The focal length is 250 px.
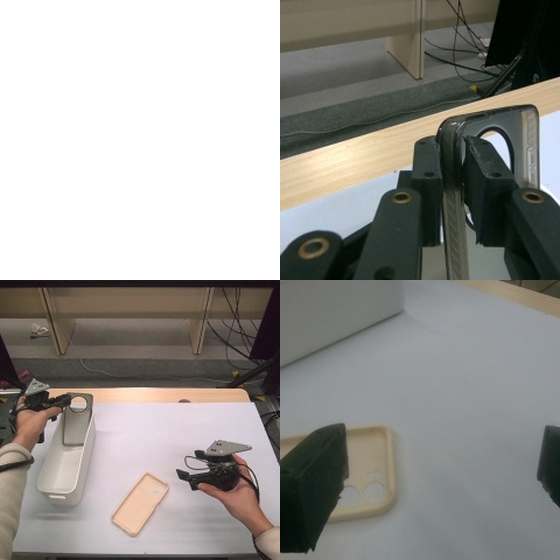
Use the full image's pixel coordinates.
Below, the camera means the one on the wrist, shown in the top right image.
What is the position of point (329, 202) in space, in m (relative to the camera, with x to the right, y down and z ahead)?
(-0.090, 0.063, 0.257)

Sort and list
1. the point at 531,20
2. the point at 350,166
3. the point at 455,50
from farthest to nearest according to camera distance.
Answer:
1. the point at 455,50
2. the point at 531,20
3. the point at 350,166

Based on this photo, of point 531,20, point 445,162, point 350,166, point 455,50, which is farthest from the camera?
point 455,50

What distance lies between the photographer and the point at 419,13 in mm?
1460

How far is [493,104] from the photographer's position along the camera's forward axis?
1.401 ft

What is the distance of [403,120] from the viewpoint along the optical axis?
142.9cm

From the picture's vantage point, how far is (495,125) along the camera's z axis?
0.120 m

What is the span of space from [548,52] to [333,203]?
1418 mm

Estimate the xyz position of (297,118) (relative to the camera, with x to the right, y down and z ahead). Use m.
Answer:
(-0.688, -0.121, 1.444)

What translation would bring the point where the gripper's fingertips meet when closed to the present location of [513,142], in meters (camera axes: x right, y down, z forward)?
(0.034, -0.006, 0.016)

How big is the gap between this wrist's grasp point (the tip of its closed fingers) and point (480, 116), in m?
0.024

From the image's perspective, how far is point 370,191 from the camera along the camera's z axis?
10.44 inches

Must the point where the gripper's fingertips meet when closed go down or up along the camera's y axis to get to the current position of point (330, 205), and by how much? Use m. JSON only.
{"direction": "down", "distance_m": 0.058}

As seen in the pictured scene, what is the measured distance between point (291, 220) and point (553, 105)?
0.419 meters

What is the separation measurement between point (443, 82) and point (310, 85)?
89.0cm

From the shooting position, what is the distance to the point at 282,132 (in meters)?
1.361

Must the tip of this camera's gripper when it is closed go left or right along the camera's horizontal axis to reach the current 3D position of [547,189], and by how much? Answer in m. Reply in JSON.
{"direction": "right", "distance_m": 0.124}

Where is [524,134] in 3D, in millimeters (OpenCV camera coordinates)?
(55, -3, 130)

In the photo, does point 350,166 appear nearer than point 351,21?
Yes

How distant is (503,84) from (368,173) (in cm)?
131.1

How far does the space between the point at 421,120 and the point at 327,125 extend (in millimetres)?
1119

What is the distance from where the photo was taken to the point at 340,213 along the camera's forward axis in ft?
0.813

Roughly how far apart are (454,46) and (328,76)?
105.6cm

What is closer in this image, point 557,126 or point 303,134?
point 557,126

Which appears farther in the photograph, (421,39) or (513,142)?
(421,39)

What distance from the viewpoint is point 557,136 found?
33.5 cm

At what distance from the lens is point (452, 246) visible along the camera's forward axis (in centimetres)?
10.8
